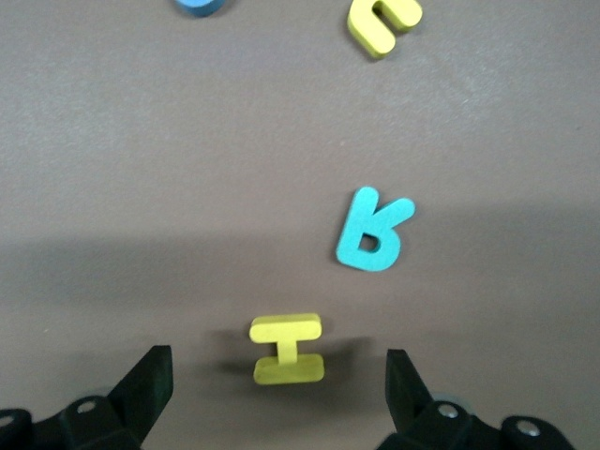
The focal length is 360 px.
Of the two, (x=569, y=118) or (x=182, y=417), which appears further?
(x=182, y=417)

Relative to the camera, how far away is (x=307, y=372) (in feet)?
0.53

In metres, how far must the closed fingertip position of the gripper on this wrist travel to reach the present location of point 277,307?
0.03

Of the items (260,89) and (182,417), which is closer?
(260,89)

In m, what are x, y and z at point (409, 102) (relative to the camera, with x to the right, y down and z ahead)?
(0.044, -0.053, 0.151)

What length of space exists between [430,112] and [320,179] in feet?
0.18

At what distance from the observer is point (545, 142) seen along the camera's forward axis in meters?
0.15

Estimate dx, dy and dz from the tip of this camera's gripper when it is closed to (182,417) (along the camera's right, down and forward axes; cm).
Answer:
(-4.7, 2.8, 0.9)

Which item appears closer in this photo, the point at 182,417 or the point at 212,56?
the point at 212,56

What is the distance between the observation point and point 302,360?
0.16 meters

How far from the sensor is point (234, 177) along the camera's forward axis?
6.12 inches

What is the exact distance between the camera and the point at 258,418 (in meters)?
0.17

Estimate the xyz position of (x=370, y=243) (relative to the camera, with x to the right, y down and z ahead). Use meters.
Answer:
(0.029, 0.006, 0.158)

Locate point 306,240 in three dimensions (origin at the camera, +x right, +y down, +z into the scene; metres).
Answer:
(0.001, 0.005, 0.160)

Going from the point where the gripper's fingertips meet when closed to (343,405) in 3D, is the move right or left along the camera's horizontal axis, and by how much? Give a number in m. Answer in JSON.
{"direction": "right", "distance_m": 0.030}

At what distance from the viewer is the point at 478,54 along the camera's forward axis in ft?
0.49

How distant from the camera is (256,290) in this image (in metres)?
0.16

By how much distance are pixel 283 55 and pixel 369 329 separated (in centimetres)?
12.5

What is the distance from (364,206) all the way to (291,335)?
0.210 feet

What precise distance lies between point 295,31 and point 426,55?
5.4 centimetres

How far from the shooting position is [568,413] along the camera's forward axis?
0.17 metres

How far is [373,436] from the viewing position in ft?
0.57

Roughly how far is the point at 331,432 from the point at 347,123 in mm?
145

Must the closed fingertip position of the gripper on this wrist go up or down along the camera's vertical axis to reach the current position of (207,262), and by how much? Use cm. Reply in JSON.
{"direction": "up", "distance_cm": 4.8}

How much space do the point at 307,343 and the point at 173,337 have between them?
2.41 inches
